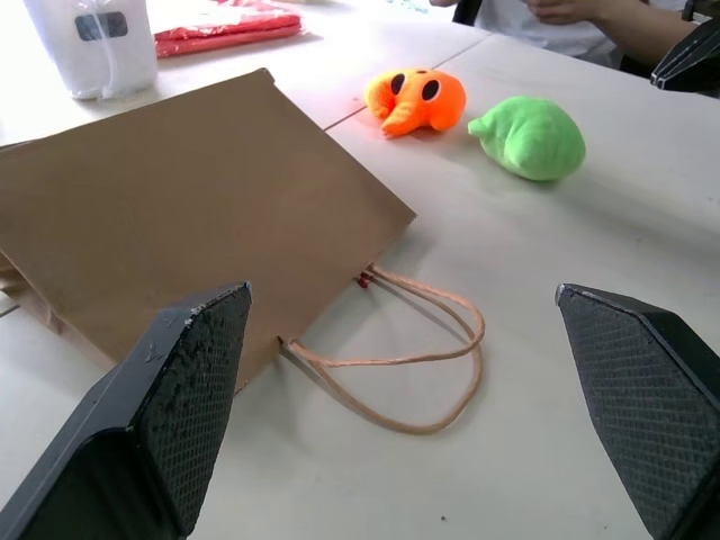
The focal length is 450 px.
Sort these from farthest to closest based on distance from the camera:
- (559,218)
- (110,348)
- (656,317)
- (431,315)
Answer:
1. (559,218)
2. (431,315)
3. (110,348)
4. (656,317)

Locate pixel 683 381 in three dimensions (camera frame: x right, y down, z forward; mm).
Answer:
(46, 16, 63)

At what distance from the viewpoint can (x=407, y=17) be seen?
695mm

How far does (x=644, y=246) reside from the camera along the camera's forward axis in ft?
1.105

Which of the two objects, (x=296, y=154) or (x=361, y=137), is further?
(x=361, y=137)

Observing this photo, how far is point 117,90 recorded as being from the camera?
1.263 feet

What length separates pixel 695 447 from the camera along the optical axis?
0.198ft

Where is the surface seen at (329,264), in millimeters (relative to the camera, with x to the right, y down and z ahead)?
(-18, -3, 263)

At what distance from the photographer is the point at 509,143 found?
0.362 meters

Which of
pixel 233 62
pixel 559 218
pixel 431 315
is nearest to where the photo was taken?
pixel 431 315

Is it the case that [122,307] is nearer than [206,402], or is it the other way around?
[206,402]

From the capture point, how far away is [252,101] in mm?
289

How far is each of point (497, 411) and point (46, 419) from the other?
0.209 metres

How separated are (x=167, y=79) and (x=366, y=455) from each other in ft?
1.340

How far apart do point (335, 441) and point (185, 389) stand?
14.7 centimetres

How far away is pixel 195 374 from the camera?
0.071 m

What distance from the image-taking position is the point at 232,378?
89mm

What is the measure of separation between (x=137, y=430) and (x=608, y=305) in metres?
0.080

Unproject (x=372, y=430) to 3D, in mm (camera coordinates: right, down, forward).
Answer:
(6, 75, 207)

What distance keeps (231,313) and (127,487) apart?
37 mm

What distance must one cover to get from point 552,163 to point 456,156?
0.268 feet

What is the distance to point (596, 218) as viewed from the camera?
357 millimetres

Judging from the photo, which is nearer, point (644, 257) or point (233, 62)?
point (644, 257)
